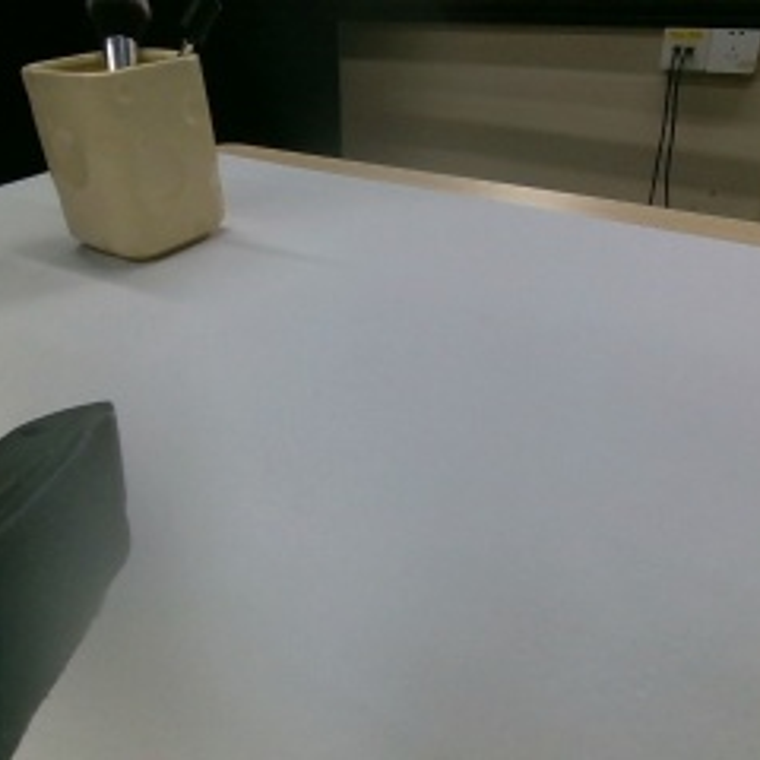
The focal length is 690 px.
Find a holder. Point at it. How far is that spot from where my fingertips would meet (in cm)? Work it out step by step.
Where the fingertips would meet: pixel (449, 419), depth ≈ 11.2 cm
Holder: pixel (125, 150), depth ≈ 38.0 cm
Forward = object depth - fingertip depth = 38.0 - 11.2 = 26.8 cm
Right of the fingertips ≈ -15.8 cm
Down from the fingertips ≈ -13.3 cm
Total distance = sqrt(forward^2 + right^2 + down^2) = sqrt(26.8^2 + (-15.8)^2 + (-13.3)^2) = 33.8 cm
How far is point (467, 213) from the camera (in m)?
0.462
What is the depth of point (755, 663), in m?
0.172
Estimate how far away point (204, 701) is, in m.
0.172
